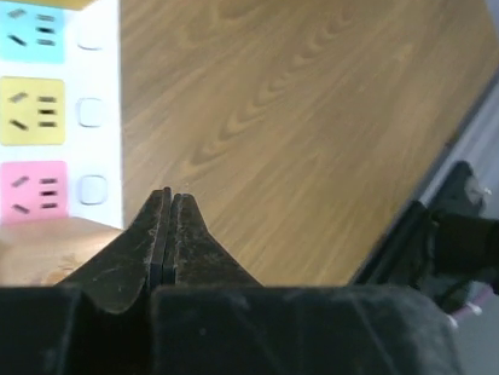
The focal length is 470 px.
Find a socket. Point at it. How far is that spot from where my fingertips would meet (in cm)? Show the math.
Where the fingertips would meet: at (173, 200), depth ~ 14.9 cm
Socket: at (32, 104), depth ~ 23.5 cm
Forward = object depth - fingertip depth = 23.5 - 14.9 = 8.6 cm
Right of the fingertips ~ -7.4 cm
Down from the fingertips ~ -3.8 cm
Distance = sqrt(forward**2 + right**2 + down**2) = sqrt(8.6**2 + (-7.4)**2 + (-3.8)**2) = 12.0 cm
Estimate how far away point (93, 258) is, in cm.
9.3
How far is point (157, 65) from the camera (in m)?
0.310
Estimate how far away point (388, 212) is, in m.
0.450
